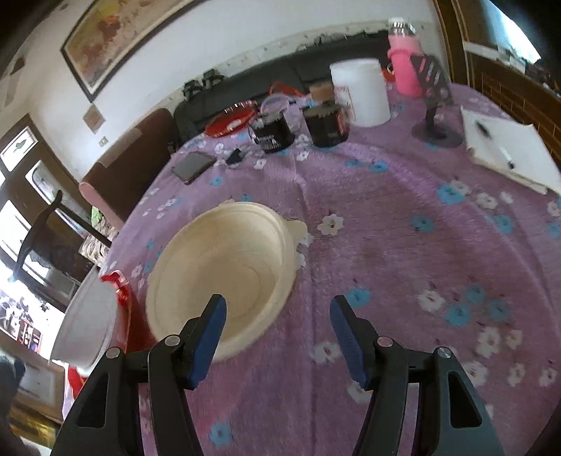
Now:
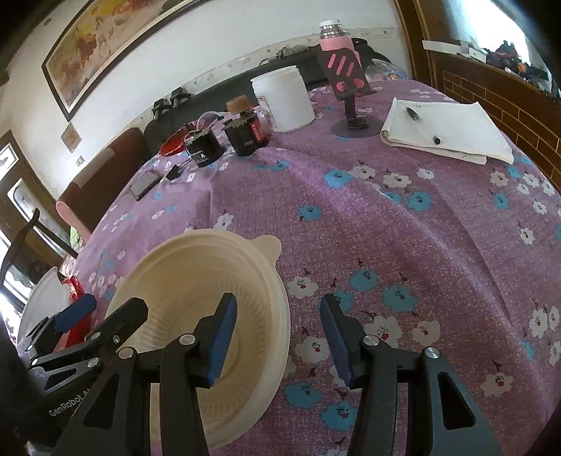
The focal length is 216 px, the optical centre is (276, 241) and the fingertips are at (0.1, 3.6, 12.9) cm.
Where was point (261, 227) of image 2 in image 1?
[379, 235]
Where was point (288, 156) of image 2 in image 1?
[388, 158]
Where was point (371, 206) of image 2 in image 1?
[482, 228]
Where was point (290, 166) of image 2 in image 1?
[391, 169]
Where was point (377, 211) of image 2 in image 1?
[487, 233]
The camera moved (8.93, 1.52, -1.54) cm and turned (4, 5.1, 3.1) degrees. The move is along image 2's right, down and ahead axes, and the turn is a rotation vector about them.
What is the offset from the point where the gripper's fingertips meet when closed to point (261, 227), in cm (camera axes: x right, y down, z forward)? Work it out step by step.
In image 1: (379, 235)
Lens distortion: too large to triangulate
Estimated depth ≈ 20.0 cm
Right of the camera = (x - centre x) × depth / focal length = (261 - 276) × 20.0 / 216 = -1.4 cm
Down from the camera = (y - centre y) × depth / focal length = (227 - 241) × 20.0 / 216 = -1.3 cm
From the fingertips = (right, down, depth) - fingertips = (-1.4, -1.3, 20.0) - (0.1, 3.6, 12.9) = (-1.5, -4.9, 7.1) cm
Would the fingertips close on that exact spot? no
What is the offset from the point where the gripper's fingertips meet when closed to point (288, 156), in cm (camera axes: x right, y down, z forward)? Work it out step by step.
In image 1: (388, 158)
Lens distortion: too large to triangulate
Estimated depth ≈ 24.8 cm
Right of the camera ≈ 1.5 cm
Down from the camera ≈ -10.4 cm
From the fingertips = (right, down, depth) - fingertips = (1.5, -10.4, 24.8) - (0.1, 3.6, 12.9) = (1.4, -14.0, 11.9) cm
Would the fingertips close on that exact spot? no
